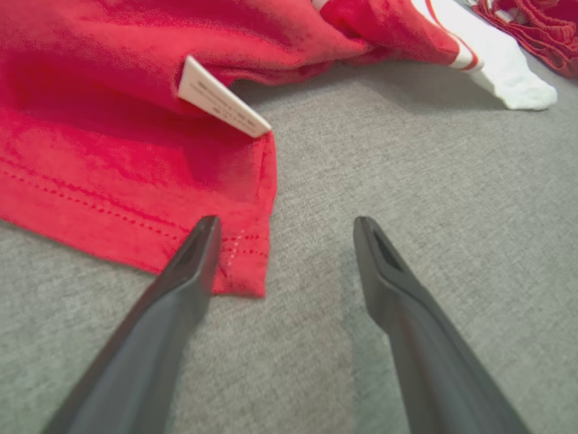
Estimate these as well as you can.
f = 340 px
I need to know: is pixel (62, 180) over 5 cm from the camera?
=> Yes
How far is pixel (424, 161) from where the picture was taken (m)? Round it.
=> 0.15 m
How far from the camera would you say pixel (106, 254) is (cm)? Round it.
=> 9 cm
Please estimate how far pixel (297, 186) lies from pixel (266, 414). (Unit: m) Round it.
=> 0.07 m
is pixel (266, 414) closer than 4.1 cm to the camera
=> No
